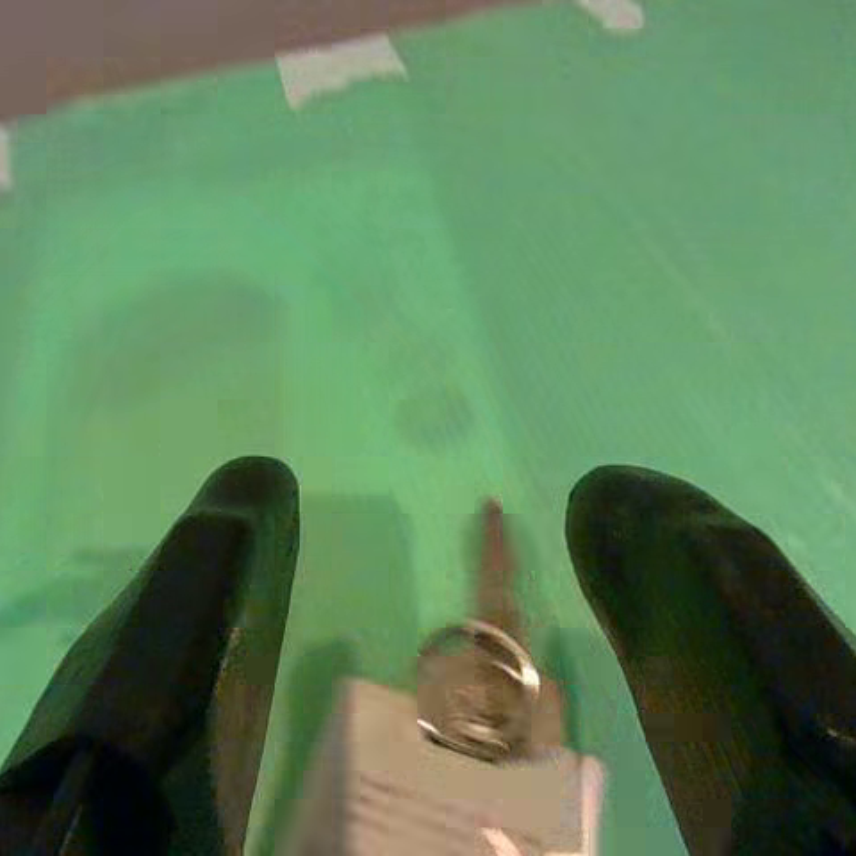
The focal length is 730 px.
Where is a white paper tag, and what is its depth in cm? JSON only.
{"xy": [386, 792], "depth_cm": 12.5}
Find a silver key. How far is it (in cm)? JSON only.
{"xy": [478, 678], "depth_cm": 13.8}
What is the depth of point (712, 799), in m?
0.069
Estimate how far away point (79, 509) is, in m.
0.174
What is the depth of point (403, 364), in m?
0.188
